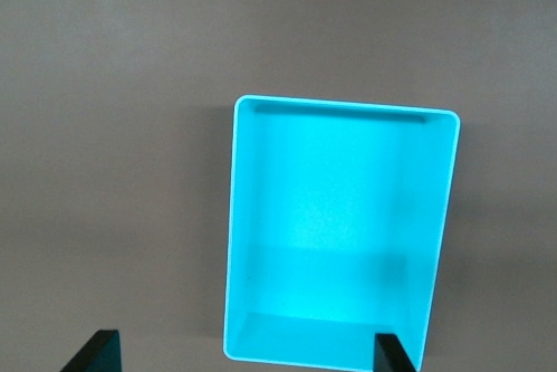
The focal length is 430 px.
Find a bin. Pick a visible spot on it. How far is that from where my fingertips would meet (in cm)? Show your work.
Where the fingertips would meet: pixel (251, 342), depth ≈ 16.4 cm
Bin: pixel (338, 232), depth ≈ 55.9 cm
Forward = object depth − fingertip depth = 55.9 − 16.4 = 39.5 cm
Right of the fingertips ≈ 8.7 cm
Down from the fingertips ≈ 0.2 cm
Total distance = √(forward² + right² + down²) = √(39.5² + 8.7² + 0.2²) = 40.4 cm
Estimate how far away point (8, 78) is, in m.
0.544
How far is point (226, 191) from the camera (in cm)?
55.4
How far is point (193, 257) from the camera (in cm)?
57.5
